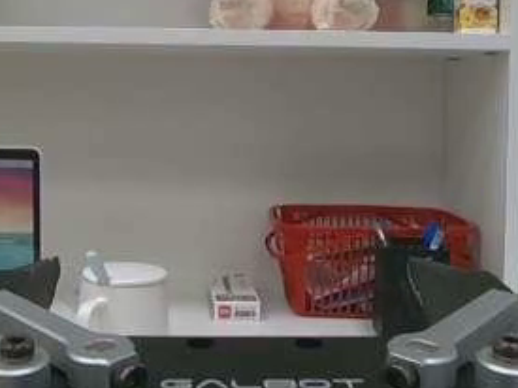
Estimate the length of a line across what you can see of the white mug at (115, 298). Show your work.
Physical span ≈ 8.3 cm
Endpoints: (80, 298), (166, 298)
Span in the image = 166 - 80 = 86 px
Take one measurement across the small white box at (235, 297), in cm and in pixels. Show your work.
Physical span ≈ 6.1 cm
Endpoints: (210, 297), (259, 297)
Span in the image = 259 - 210 = 49 px
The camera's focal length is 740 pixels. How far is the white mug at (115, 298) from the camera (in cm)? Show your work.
Distance = focal length × physical span / span in the image = 740 × 8.3 / 86 = 71.4 cm
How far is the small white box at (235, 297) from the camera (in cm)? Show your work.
Distance = focal length × physical span / span in the image = 740 × 6.1 / 49 = 92.1 cm
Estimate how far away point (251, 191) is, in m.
1.074
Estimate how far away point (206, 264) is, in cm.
107.7
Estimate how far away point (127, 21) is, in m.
1.076
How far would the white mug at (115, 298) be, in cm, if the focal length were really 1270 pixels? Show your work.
Distance = focal length × physical span / span in the image = 1270 × 8.3 / 86 = 122.6 cm
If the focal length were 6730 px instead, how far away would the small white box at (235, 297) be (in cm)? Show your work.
Distance = focal length × physical span / span in the image = 6730 × 6.1 / 49 = 837.8 cm
